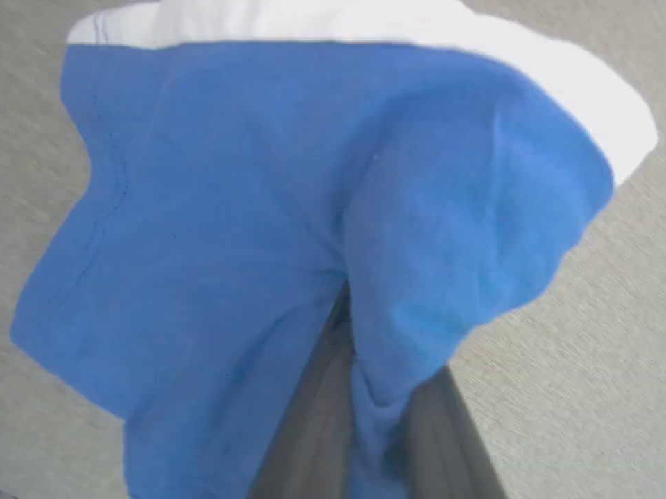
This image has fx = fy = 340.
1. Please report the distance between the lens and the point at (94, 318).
From where the picture was taken, the point at (94, 318) is about 14.9 centimeters away.
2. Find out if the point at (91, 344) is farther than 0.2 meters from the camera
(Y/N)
N
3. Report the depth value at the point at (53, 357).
The range from the camera to the point at (53, 357) is 15.3 centimeters.
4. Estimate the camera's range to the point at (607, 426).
The camera sees the point at (607, 426) at a depth of 18.7 centimeters.
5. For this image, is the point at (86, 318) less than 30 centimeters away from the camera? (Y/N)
Y
